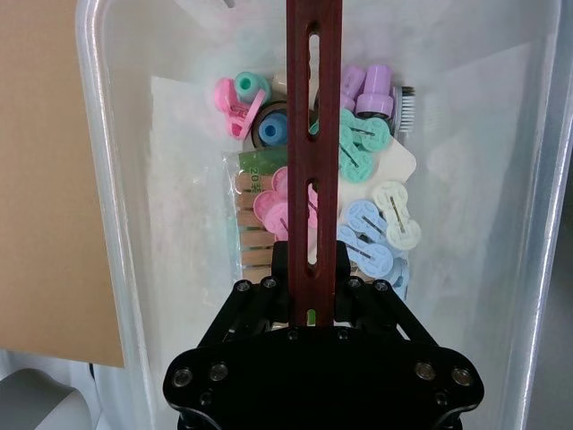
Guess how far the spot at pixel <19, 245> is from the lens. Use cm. 38.5 cm
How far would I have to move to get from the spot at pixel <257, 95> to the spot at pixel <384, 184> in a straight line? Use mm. 113 mm
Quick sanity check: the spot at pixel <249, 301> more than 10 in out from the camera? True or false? false
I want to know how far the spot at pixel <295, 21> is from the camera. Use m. 0.127 m
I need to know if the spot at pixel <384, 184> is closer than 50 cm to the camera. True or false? true
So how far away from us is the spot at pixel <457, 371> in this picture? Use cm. 11.0 cm
